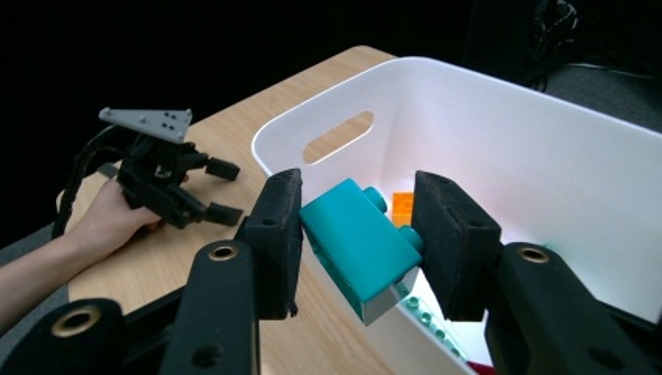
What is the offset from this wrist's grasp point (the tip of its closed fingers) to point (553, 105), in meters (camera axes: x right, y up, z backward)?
(0.145, 0.065, -0.118)

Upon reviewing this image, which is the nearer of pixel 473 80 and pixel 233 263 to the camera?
pixel 233 263

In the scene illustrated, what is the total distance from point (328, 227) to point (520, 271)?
0.050 m

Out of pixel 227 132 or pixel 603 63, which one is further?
pixel 603 63

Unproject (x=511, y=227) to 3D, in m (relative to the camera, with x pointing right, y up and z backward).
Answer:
(0.169, -0.036, -0.313)

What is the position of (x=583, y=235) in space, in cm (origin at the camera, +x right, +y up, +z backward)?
(19.4, -3.6, -25.7)

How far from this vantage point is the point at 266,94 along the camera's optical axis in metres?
0.613

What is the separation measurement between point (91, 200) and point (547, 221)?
56.1 centimetres

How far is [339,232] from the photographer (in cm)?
9.7

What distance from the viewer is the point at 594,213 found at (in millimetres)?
242

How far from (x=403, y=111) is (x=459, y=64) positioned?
1225mm

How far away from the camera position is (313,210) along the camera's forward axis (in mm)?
102

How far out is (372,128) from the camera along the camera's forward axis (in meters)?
0.338

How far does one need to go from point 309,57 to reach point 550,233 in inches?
37.76

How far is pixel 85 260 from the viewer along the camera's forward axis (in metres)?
0.368

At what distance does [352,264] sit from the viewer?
0.091m

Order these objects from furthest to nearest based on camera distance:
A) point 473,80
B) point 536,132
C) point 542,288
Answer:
point 473,80 → point 536,132 → point 542,288

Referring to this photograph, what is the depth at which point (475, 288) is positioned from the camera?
0.079 meters

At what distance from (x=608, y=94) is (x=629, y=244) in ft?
5.634

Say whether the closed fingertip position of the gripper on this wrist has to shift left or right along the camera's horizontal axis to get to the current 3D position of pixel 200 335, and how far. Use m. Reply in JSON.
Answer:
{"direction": "left", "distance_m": 0.029}

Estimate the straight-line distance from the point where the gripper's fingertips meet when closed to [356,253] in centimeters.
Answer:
2.2

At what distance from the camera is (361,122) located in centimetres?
50.9

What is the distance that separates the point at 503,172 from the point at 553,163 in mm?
45

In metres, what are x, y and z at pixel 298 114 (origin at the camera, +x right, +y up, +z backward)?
(-0.025, 0.061, -0.281)

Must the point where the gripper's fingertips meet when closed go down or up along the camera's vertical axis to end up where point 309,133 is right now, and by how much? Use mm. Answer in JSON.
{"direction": "up", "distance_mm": 56}

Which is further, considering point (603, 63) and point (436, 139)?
point (603, 63)

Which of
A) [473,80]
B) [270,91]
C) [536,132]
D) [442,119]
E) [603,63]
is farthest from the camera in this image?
[603,63]
